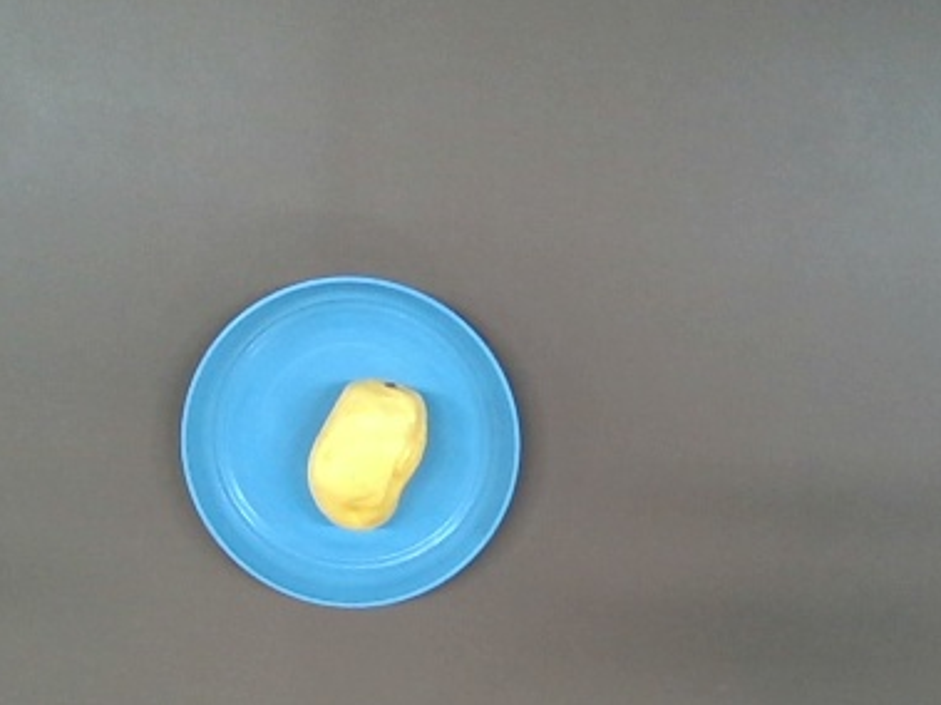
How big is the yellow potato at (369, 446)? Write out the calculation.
Actual size ≈ 8.6 cm
Edge pixels: (333, 519), (400, 386)
Size in pixels = √((400 - 333)² + (519 - 386)²) = 149 px
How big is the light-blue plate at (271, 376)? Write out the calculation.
Actual size ≈ 20.0 cm
Edge pixels: (182, 441), (520, 441)
Size in pixels = 520 - 182 = 338 px
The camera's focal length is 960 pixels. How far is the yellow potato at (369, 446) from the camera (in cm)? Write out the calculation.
Distance from the camera = focal length · actual size / size in pixels = 960 · 8.6 / 149 = 55.4 cm
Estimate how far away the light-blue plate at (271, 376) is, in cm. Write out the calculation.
Distance from the camera = focal length · actual size / size in pixels = 960 · 20.0 / 338 = 56.8 cm
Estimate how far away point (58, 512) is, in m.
0.598
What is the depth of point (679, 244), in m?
0.560
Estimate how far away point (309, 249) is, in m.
0.563
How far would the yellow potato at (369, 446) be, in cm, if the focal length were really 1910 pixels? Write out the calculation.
Distance from the camera = focal length · actual size / size in pixels = 1910 · 8.6 / 149 = 110.2 cm
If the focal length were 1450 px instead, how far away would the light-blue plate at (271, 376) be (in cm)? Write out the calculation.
Distance from the camera = focal length · actual size / size in pixels = 1450 · 20.0 / 338 = 85.8 cm
